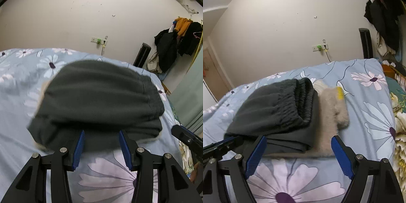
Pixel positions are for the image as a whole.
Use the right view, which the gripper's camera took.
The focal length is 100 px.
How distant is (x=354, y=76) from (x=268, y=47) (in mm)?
1725

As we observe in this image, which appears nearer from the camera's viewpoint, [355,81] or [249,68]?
[355,81]

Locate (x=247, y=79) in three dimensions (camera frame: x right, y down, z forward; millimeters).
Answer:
(-1430, -573, 2199)

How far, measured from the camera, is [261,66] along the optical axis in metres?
1.849

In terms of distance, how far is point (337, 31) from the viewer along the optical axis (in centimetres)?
111.3

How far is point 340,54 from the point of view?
1.323 metres

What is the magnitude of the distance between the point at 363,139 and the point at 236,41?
8.490 ft

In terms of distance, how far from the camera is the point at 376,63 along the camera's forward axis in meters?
0.389

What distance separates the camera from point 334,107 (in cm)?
20.7

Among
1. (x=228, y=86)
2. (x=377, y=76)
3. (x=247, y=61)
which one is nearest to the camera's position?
(x=377, y=76)

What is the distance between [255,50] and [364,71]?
6.488ft

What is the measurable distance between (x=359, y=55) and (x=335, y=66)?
3.698 feet

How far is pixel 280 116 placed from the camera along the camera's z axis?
0.165 meters

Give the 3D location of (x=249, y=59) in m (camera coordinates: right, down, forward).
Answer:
(-1.174, -0.937, 1.810)

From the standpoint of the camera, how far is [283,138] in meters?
0.159

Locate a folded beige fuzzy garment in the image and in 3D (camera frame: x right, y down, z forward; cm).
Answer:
(330, 114), at (5.3, 2.6, 19.7)

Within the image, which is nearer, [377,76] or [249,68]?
[377,76]

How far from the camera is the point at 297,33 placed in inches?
51.22
